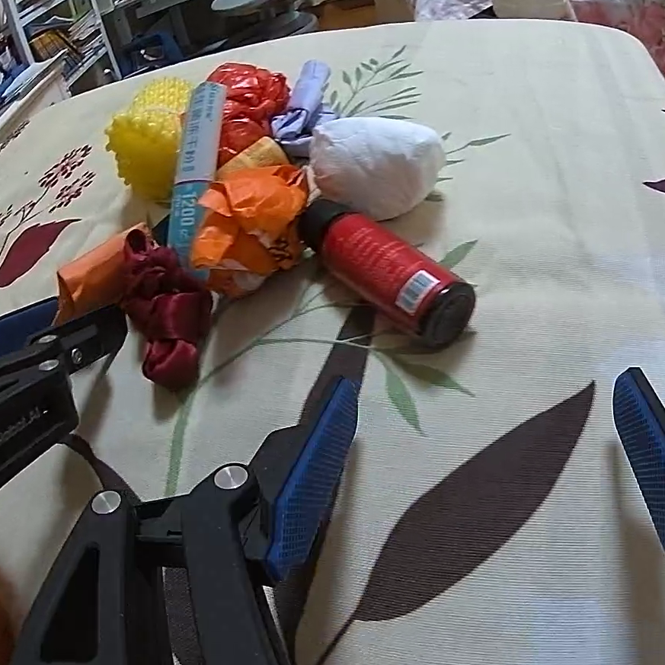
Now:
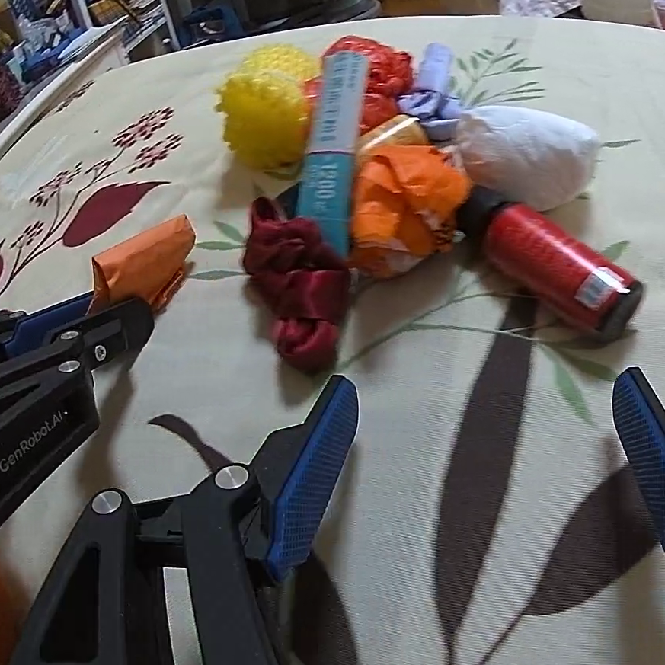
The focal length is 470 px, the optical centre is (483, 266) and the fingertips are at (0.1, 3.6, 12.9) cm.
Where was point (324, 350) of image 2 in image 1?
[181, 367]
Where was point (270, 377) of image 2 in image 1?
[147, 396]
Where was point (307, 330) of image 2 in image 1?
[167, 350]
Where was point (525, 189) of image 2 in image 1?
[366, 198]
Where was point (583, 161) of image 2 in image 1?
[419, 163]
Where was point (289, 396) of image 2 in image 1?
[159, 413]
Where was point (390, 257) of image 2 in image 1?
[235, 277]
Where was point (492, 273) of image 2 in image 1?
[335, 284]
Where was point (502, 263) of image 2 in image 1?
[338, 274]
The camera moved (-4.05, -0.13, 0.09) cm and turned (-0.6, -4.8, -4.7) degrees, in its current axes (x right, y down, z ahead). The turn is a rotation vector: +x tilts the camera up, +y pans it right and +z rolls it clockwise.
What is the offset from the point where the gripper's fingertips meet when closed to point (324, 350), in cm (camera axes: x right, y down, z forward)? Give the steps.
In image 1: (181, 367)
Lens distortion: too large to triangulate
Depth ≈ 13.0 cm
Right of the camera ≈ -4.7 cm
Down from the camera ≈ 2.5 cm
From the fingertips = (right, down, depth) − fingertips = (-4.7, 2.5, 13.0) − (0.1, 3.6, 12.9) = (-4.8, -1.1, 0.1) cm
Between the fingers? maybe
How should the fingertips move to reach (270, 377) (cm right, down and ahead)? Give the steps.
In image 1: (147, 396)
Lens distortion: too large to triangulate
Depth ≈ 13.5 cm
Right of the camera ≈ -6.8 cm
Down from the camera ≈ 3.5 cm
From the fingertips = (right, down, depth) − fingertips = (-6.8, 3.5, 13.5) − (0.1, 3.6, 12.9) = (-6.9, -0.1, 0.6) cm
Between the fingers? no
